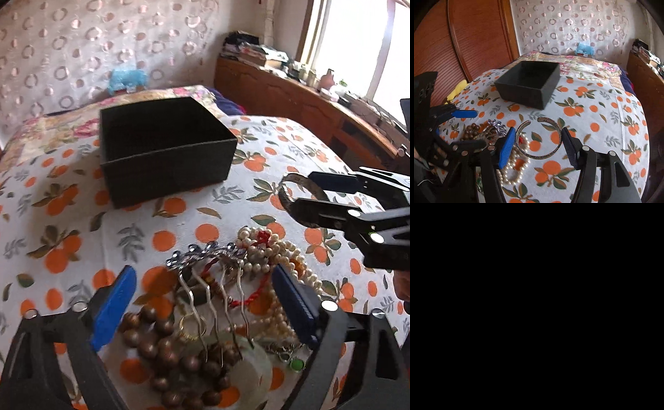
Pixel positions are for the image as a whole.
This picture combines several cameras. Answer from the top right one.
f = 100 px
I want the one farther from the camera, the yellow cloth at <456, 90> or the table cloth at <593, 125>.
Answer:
yellow cloth
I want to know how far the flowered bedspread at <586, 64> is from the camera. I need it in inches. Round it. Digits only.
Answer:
39
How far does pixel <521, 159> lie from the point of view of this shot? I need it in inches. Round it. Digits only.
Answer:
6
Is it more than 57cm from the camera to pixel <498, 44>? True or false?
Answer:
true
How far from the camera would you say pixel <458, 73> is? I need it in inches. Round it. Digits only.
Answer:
25
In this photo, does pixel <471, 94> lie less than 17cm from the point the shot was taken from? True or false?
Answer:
false
